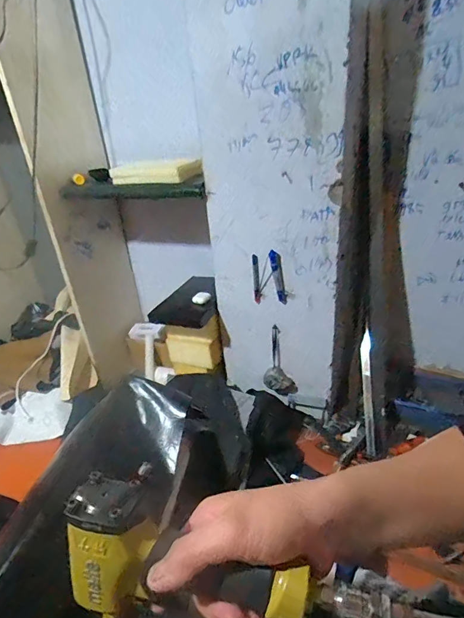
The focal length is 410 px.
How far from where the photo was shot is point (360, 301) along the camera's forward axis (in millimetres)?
1170

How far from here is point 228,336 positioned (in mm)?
1189

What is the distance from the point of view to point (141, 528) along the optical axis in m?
0.265

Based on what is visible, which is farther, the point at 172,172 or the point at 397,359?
the point at 397,359

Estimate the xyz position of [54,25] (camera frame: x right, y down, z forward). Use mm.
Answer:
(-470, -740, 1166)

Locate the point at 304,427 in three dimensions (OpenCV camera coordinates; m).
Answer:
(0.200, 0.332, 1.116)

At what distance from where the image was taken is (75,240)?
4.150 feet

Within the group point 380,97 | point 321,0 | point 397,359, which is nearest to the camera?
point 321,0

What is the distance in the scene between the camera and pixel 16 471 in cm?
109.5

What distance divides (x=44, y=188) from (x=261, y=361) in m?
0.771

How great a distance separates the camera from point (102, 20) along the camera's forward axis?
1.189 meters

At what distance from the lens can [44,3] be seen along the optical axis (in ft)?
3.688

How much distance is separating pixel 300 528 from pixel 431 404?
1.110m

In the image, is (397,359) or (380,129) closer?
(380,129)

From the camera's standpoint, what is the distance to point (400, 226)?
3.640 ft

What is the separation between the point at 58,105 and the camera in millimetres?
1169

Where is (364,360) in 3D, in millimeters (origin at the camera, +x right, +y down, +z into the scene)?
(383, 153, 1192)

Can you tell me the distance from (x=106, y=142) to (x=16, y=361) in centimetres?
78.8

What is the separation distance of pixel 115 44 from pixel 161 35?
0.229m

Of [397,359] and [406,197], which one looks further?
[397,359]

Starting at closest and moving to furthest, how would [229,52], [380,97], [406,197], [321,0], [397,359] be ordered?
[321,0]
[229,52]
[380,97]
[406,197]
[397,359]

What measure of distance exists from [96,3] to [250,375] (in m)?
1.086

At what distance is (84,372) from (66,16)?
0.994 m
